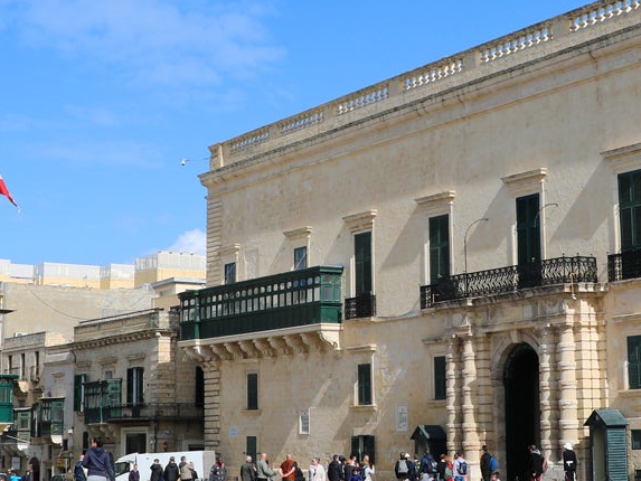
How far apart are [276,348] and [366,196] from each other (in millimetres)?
6486

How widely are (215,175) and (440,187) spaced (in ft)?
43.8

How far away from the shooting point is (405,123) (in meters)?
41.7

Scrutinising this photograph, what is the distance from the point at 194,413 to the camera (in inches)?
2223

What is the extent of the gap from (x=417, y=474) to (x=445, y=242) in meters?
7.60

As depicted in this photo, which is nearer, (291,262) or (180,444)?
(291,262)

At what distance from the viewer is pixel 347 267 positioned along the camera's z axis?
43987mm

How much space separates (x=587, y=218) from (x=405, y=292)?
752 cm

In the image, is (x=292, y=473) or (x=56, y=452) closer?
(x=292, y=473)

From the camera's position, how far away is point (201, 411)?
56983 mm

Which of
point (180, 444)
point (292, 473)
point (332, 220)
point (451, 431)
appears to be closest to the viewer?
point (292, 473)

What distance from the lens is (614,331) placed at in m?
34.6

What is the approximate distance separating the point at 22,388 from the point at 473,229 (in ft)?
118

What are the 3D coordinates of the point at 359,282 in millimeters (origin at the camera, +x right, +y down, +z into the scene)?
(1223, 1280, 43371)

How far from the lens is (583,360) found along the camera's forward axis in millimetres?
34626

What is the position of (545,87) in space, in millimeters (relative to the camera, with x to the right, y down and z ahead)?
(5965, -4044, 36781)

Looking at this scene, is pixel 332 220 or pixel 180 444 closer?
pixel 332 220

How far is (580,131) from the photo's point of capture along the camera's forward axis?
3579 cm

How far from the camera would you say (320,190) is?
1796 inches

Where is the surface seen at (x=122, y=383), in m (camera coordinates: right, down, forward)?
(-8.17, 5.88, 59.05)

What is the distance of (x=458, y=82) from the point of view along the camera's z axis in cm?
4003

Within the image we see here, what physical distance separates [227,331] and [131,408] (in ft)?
33.1

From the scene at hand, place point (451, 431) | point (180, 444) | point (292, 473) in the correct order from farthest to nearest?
point (180, 444) → point (451, 431) → point (292, 473)
